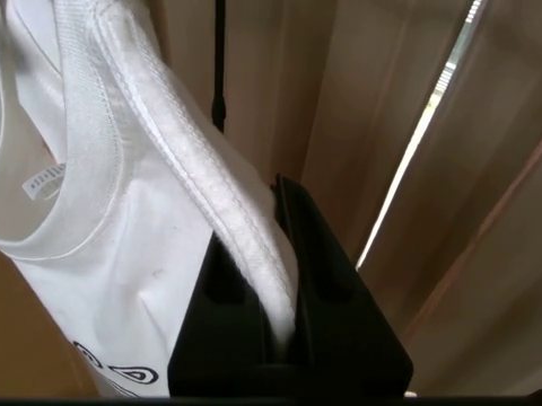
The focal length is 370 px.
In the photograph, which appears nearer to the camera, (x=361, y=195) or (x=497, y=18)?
(x=497, y=18)

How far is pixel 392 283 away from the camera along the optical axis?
3.324 ft

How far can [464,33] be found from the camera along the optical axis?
1.954ft

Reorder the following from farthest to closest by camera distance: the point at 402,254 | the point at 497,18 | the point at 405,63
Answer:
the point at 402,254 > the point at 405,63 > the point at 497,18

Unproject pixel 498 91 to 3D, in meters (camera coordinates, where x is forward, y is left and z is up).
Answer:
(0.614, -0.366, 0.179)

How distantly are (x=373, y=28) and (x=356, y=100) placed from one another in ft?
0.53

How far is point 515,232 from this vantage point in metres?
0.67

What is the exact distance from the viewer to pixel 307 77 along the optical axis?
90.9cm

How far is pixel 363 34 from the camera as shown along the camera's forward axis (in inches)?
29.61

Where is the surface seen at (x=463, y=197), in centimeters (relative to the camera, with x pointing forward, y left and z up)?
(76.8, -38.8, 1.0)

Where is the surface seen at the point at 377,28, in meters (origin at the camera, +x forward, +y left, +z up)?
(0.727, -0.207, 0.341)

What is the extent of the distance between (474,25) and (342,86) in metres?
0.31

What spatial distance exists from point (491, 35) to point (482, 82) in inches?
2.86

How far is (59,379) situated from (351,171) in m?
1.16

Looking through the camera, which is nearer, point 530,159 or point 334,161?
point 530,159

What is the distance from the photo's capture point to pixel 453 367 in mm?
1002

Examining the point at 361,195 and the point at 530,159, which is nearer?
the point at 530,159

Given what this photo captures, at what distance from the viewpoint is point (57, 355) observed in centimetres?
120.8

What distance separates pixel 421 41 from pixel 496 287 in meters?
0.51

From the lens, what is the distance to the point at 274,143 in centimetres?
110.6

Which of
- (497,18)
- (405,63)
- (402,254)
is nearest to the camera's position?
(497,18)

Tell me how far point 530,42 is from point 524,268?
405mm

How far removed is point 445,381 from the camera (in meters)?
1.04
